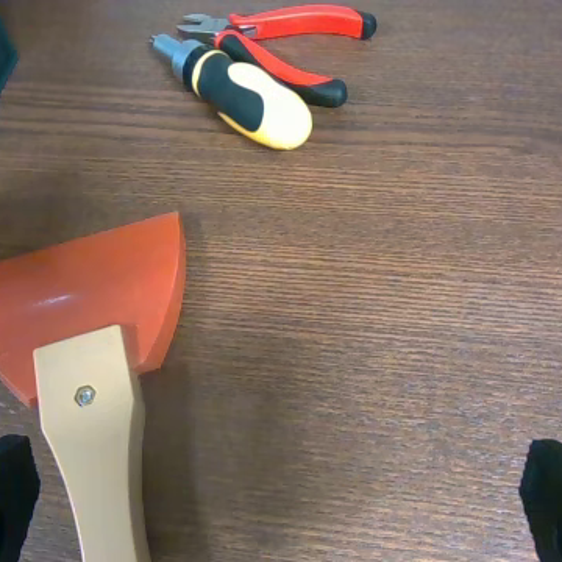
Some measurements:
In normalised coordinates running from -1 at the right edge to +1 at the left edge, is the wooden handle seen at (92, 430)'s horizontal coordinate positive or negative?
Positive

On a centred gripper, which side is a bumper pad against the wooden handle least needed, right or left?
Right

